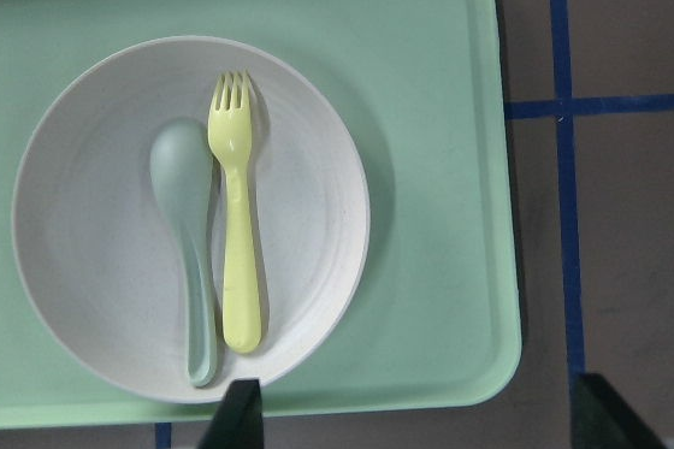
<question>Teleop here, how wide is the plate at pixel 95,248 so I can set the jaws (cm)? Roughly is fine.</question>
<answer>I'd estimate 20 centimetres.</answer>
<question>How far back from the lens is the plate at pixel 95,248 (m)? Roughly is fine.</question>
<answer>0.33 metres or so.</answer>
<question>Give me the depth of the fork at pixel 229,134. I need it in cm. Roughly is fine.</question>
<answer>About 31 centimetres.</answer>
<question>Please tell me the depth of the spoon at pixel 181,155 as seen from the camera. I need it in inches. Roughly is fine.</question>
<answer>It's about 12 inches away.</answer>
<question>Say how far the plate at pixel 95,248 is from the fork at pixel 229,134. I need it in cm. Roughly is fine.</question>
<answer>Straight line: 11 centimetres.</answer>
